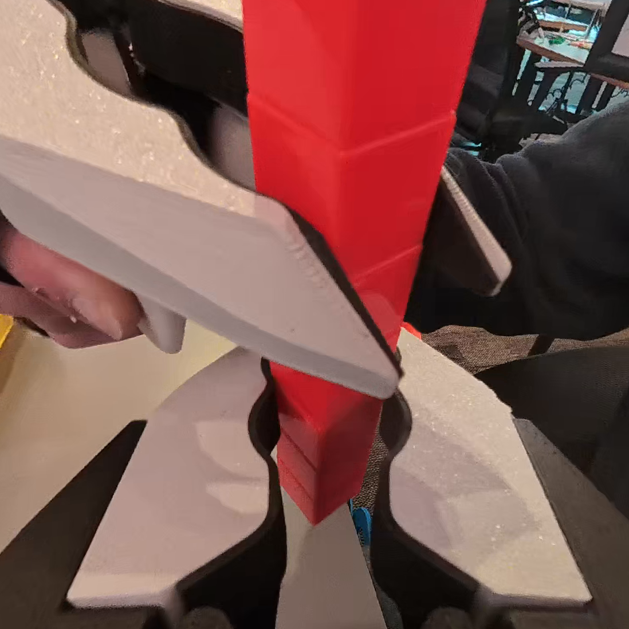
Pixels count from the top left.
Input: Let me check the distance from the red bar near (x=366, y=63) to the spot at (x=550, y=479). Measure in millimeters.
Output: 69 mm.
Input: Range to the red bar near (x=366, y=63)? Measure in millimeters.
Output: 52 mm.
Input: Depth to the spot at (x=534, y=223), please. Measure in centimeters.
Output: 33.2 cm.
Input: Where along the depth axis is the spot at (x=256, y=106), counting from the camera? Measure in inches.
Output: 2.6 in.
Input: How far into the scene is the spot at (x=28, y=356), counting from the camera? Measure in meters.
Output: 0.430 m.
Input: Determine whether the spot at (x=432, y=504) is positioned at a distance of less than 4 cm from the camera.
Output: No.
